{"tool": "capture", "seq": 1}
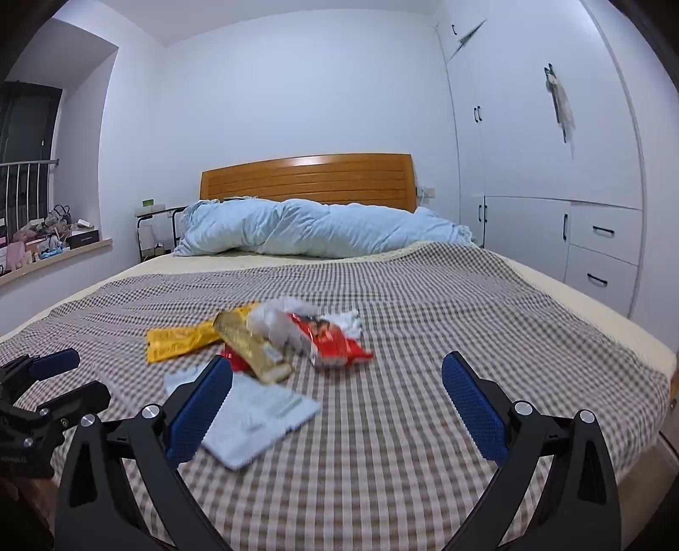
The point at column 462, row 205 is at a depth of 1.98 metres.
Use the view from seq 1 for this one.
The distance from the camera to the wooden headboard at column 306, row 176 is 1.93 metres.
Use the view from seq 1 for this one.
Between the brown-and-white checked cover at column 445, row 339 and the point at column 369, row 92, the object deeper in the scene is the point at column 369, row 92.
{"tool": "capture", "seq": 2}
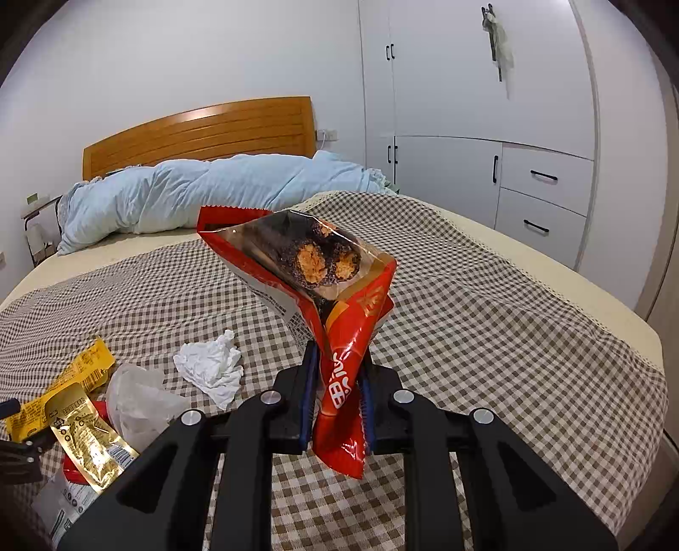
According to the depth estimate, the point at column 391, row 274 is 0.11 metres from the camera.
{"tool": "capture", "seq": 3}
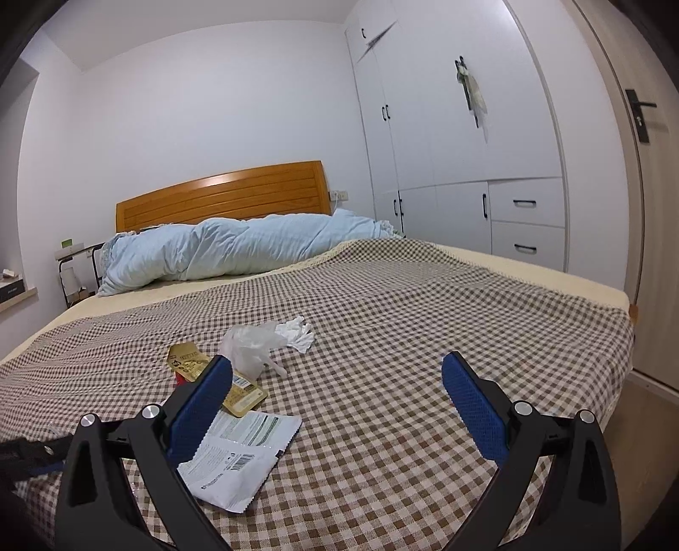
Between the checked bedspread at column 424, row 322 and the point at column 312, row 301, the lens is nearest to the checked bedspread at column 424, row 322.
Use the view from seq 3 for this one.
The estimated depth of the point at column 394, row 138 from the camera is 1.72 metres.
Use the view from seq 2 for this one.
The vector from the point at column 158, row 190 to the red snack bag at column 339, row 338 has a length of 0.81 metres.
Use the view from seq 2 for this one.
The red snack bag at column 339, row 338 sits 0.10 metres from the camera.
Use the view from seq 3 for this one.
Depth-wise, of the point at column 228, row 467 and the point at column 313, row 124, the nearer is the point at column 228, row 467.
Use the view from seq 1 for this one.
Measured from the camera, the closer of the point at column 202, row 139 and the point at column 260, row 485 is the point at column 260, row 485.
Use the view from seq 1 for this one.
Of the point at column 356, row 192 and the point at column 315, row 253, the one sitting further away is the point at column 356, row 192.
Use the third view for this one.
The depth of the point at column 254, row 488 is 0.14 metres.
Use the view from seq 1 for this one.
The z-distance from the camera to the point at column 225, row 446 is 0.17 metres.
